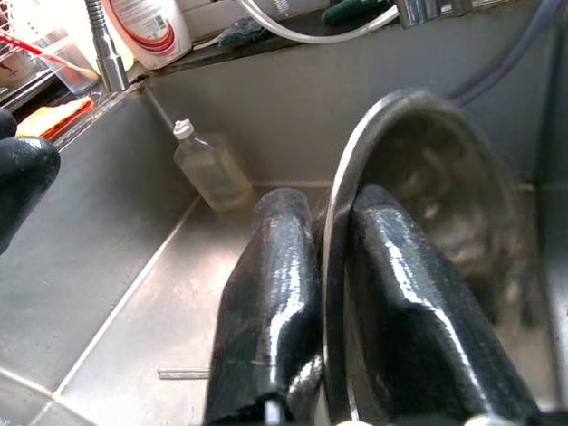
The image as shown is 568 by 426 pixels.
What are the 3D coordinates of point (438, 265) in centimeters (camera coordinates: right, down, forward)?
(2.7, 0.9, 6.3)

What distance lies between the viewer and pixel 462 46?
12.37 inches

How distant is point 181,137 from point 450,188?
1.336ft

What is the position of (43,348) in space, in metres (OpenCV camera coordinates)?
(-0.298, 0.169, 0.446)

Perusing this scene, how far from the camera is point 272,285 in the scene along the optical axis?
2.36 inches

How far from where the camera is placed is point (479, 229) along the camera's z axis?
16.3cm

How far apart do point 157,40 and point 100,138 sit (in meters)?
0.15

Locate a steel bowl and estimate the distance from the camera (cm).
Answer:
(429,196), 15.1 cm

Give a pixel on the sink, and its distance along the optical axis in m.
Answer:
(131,260), 0.536 m

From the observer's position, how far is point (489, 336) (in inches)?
2.27

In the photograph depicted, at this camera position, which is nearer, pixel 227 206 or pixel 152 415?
pixel 152 415

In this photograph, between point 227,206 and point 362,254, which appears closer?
point 362,254

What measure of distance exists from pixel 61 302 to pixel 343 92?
435 millimetres

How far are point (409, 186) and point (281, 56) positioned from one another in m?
0.31

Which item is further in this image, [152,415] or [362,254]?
[152,415]

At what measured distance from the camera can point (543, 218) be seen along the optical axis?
1.113 feet

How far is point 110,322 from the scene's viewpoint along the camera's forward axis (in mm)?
506

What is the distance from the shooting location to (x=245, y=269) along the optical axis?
0.217ft

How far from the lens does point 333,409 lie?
0.230 ft
